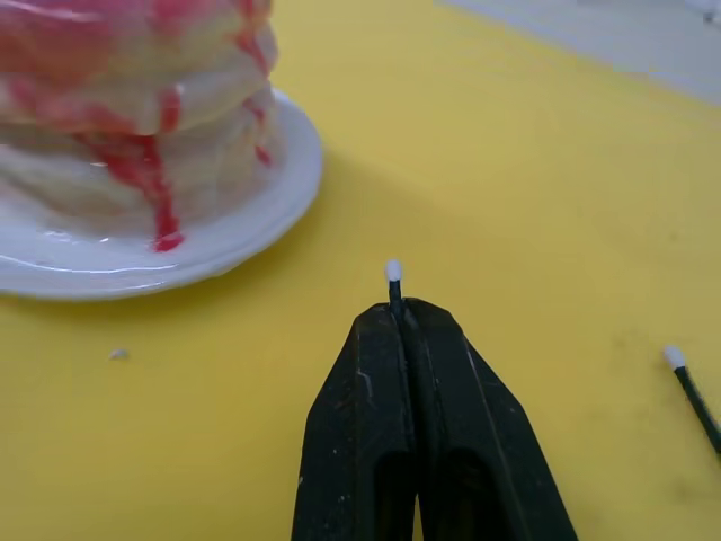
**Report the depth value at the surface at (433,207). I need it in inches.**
Roughly 6.4 in.

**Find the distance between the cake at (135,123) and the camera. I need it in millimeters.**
100 mm or so.

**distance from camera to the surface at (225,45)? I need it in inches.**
Around 4.1 in.

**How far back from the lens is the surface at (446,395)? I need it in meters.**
It's about 0.066 m away.

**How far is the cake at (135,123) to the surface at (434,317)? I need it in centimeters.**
Around 8.0 cm, point to point.

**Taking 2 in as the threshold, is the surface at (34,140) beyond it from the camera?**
yes

